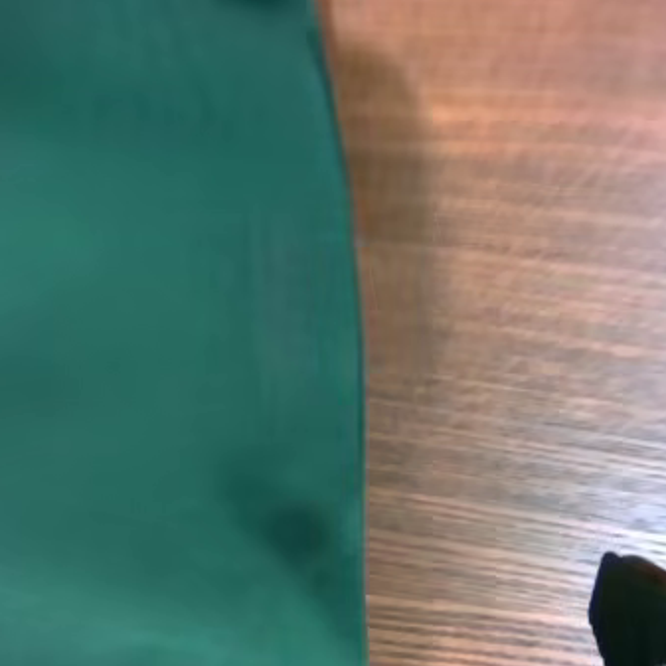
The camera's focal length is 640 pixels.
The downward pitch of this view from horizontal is 74 deg.
